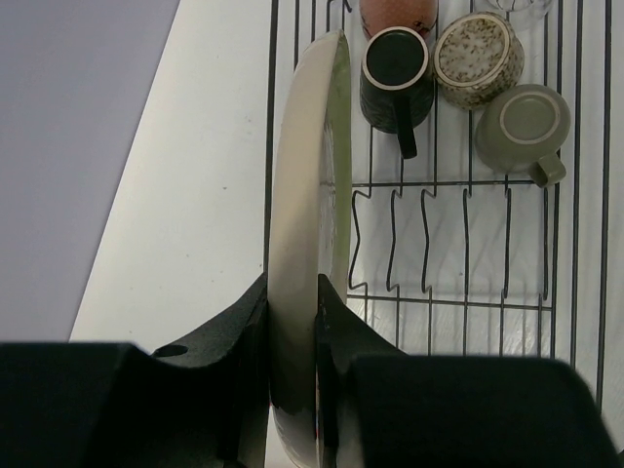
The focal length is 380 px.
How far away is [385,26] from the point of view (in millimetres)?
325

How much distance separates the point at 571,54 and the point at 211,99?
368 mm

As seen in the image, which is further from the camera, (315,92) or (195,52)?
(195,52)

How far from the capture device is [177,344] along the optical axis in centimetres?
7.9

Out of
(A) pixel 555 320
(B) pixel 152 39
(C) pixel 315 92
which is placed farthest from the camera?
(B) pixel 152 39

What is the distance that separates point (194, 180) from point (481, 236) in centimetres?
31.8

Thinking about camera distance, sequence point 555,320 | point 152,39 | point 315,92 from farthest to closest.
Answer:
point 152,39 > point 555,320 > point 315,92

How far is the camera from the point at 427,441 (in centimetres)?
2.9

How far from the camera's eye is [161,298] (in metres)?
0.460

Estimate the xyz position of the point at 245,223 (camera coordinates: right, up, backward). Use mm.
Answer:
(-73, 14, -430)

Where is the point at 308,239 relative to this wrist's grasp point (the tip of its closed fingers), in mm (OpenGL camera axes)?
(5, 17, 43)

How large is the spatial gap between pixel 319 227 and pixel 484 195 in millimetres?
298

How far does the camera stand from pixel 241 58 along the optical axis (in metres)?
0.435

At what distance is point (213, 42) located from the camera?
44.5cm

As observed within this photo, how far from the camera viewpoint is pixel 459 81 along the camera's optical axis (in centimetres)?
31.2

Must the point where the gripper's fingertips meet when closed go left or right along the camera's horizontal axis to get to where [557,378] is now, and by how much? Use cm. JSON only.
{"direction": "right", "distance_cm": 2.7}

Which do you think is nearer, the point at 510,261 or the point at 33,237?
the point at 510,261

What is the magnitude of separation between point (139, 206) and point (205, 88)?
0.164 meters

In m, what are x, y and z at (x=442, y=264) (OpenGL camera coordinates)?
(0.127, -0.027, -0.367)

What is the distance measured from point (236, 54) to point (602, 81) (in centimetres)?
36.6

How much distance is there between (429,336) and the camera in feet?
1.199

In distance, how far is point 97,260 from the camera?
48.4cm

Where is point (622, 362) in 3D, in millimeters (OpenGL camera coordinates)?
(271, -109, -328)

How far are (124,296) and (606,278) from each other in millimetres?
515

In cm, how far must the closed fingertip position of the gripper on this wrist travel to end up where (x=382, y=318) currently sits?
25.1

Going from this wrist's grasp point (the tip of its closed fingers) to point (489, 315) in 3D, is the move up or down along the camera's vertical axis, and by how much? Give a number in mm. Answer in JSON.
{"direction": "down", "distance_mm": 56}

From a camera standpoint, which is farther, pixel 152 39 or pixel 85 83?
pixel 152 39
